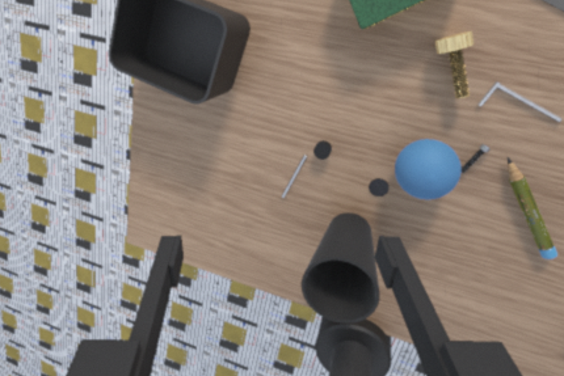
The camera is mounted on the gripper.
Q: can u tell if the driver bit is left or right of gripper
A: left
B: right
A: B
Q: Can you tell me the distance from the gripper's fingers to the coin at column 378, row 188?
A: 289 millimeters
B: 512 millimeters
A: A
Q: Teleop question: on the wrist feed, do I drive up or down to aim at the cup?
A: down
B: up
A: A
Q: what's the side-to-side gap from the fingers to the ball
A: 142 millimeters to the left
B: 142 millimeters to the right
A: B
Q: The bolt at column 475, row 157 sits on which side of the fingers, left or right?
A: right
B: left
A: A
Q: Which is closer to the gripper's jaws: the cap at column 323, row 150, or point column 139, row 94?
A: the cap at column 323, row 150
B: point column 139, row 94
A: A
